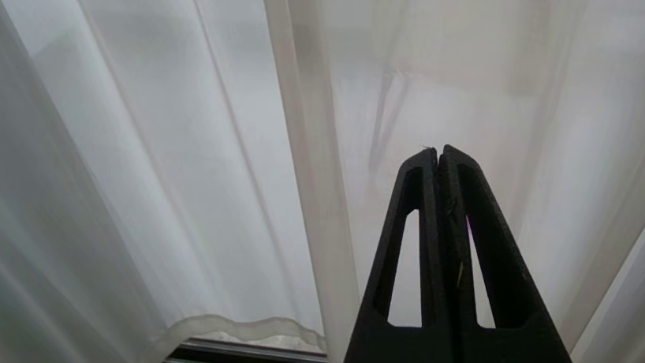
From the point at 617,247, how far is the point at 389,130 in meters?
0.326

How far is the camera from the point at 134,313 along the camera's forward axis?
3.186 ft

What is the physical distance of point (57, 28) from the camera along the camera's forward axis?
615mm

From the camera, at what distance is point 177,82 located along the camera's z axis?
0.640m

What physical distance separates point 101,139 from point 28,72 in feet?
0.378

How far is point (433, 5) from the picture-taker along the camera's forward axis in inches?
18.79

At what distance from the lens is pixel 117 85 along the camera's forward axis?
0.652 metres

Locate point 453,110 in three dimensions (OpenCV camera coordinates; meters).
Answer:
(0.144, -0.077, 0.547)

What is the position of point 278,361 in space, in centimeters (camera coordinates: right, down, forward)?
(-9.6, 40.7, 116.9)

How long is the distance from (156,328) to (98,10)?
644 mm

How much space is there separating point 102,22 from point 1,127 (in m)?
0.199

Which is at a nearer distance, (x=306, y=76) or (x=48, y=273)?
(x=306, y=76)

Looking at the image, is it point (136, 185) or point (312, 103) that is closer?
point (312, 103)

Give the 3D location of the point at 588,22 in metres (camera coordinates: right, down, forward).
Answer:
(0.249, -0.150, 0.449)

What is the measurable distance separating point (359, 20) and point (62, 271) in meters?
0.628

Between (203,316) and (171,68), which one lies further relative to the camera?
(203,316)

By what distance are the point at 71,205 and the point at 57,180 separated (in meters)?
0.050

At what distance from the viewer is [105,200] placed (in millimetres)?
807

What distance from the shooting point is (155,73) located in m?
0.637

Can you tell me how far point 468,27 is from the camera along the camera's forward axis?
18.98 inches

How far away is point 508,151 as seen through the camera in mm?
560
